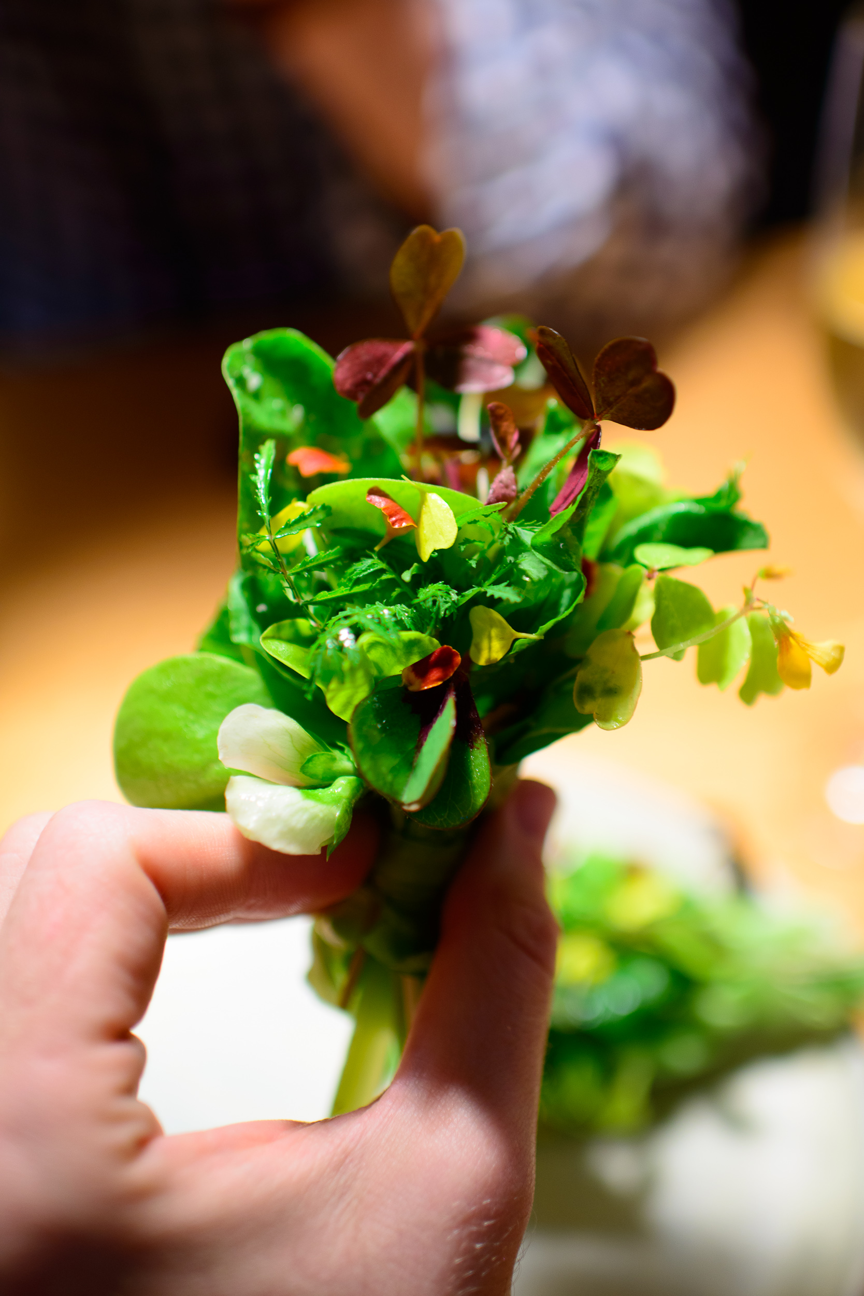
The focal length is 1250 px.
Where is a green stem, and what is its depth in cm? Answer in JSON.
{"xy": [369, 1037], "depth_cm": 21.1}
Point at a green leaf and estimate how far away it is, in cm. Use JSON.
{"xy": [294, 416], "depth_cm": 18.5}
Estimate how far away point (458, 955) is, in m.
0.183
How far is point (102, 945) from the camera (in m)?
0.153
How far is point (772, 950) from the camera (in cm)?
29.2
